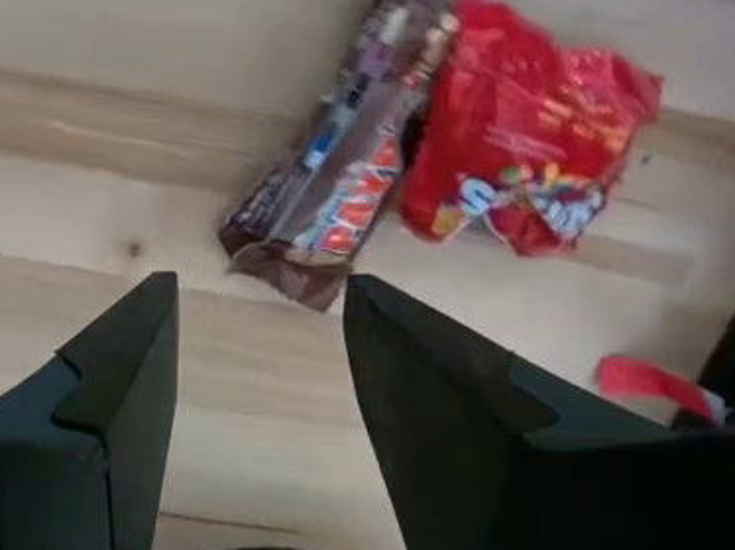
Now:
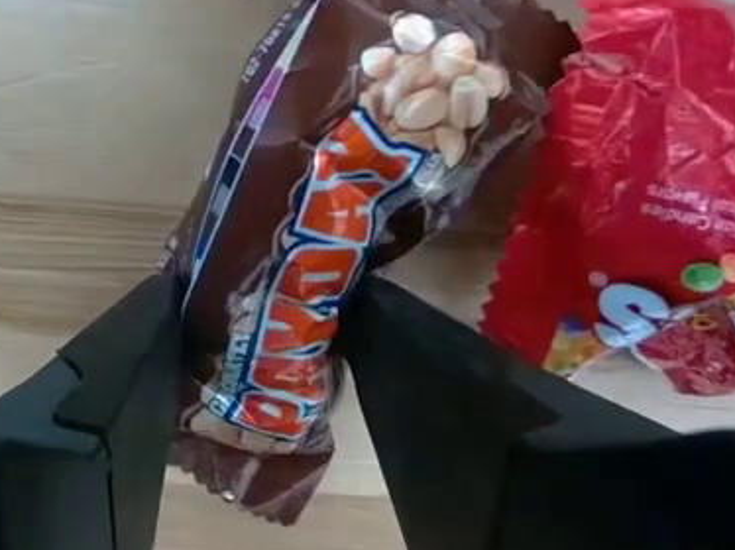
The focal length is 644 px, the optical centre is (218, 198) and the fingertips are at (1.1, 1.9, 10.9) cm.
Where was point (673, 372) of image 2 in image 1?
[512, 241]
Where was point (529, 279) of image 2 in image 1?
[427, 175]
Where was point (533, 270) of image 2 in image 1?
[430, 169]
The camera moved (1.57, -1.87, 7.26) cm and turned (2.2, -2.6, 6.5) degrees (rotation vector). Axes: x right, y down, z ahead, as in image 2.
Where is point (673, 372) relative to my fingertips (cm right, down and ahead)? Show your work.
Same point in image 1: (512, 241)
Lens distortion: small
Without the rotation = (512, 241) rotated by (-2.2, 2.6, -6.5) degrees = (553, 231)
Parallax in y = 231 − 372 = -141 px
Pixels from centre = 231 − 198 = 33 px
Depth = (focal length × move down − pixels from centre × move ahead) ÷ parallax = (644 × (-1.87) − 33 × 7.26) ÷ (-141) = (-1204.28 − 239.58) ÷ (-141) = -1443.86 ÷ (-141) = 10.2 cm
Right of the camera = (x − centre x) × depth ÷ focal length = (673 − 218) × 10.2 ÷ 644 = 7.2 cm
Down from the camera = (y − centre y) × depth ÷ focal length = (372 − 198) × 10.2 ÷ 644 = 2.8 cm
Offset = (right, down, depth) − fingertips = (7.2, 2.8, 10.2) − (1.1, 1.9, 10.9) = (6.1, 0.9, -0.7) cm
Is that point where the fingertips would close? no
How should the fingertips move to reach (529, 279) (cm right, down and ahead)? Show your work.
Same point in image 1: (427, 175)
Lens distortion: small
Without the rotation = (427, 175) rotated by (-2.2, 2.6, -6.5) degrees = (457, 174)
Parallax in y = 174 − 279 = -105 px
Pixels from centre = 174 − 198 = -24 px
Depth = (focal length × move down − pixels from centre × move ahead) ÷ parallax = (644 × (-1.87) − (-24) × 7.26) ÷ (-105) = (-1204.28 − (-174.24)) ÷ (-105) = -1030.04 ÷ (-105) = 9.8 cm
Right of the camera = (x − centre x) × depth ÷ focal length = (529 − 218) × 9.8 ÷ 644 = 4.7 cm
Down from the camera = (y − centre y) × depth ÷ focal length = (279 − 198) × 9.8 ÷ 644 = 1.2 cm
Offset = (right, down, depth) − fingertips = (4.7, 1.2, 9.8) − (1.1, 1.9, 10.9) = (3.6, -0.7, -1.1) cm
Is that point where the fingertips would close? maybe
